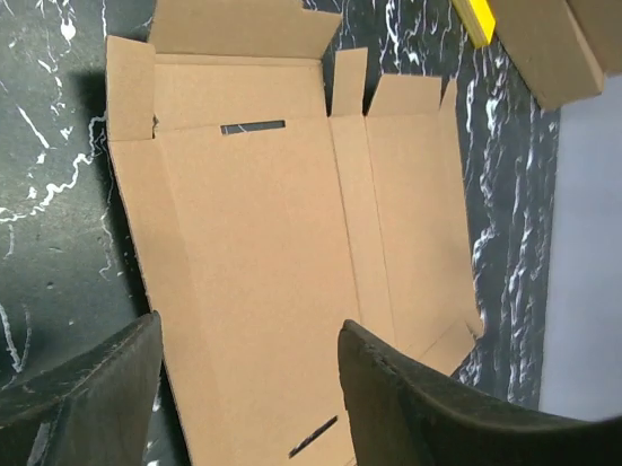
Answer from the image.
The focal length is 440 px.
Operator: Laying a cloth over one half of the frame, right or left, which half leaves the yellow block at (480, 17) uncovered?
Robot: left
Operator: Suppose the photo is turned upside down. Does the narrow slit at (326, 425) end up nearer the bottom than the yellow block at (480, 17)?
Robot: no
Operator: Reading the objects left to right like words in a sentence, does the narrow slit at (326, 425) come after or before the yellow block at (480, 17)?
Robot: before
